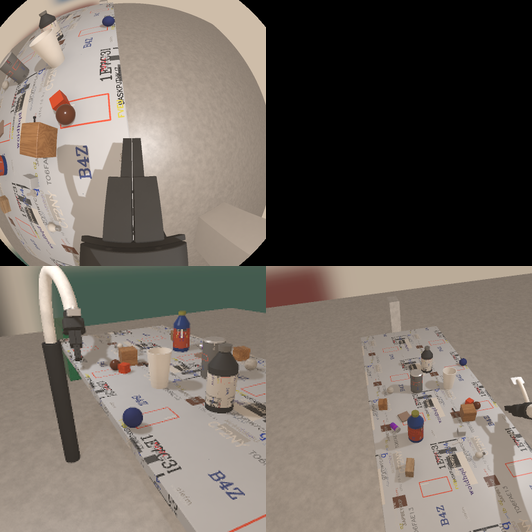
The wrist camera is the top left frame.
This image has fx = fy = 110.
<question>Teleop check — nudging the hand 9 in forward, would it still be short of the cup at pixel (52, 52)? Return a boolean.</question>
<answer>false</answer>
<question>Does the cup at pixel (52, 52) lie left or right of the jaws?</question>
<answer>left</answer>
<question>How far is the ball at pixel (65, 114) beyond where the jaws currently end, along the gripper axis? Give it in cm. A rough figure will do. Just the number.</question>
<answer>3</answer>
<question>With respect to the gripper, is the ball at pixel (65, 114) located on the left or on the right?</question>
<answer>left</answer>
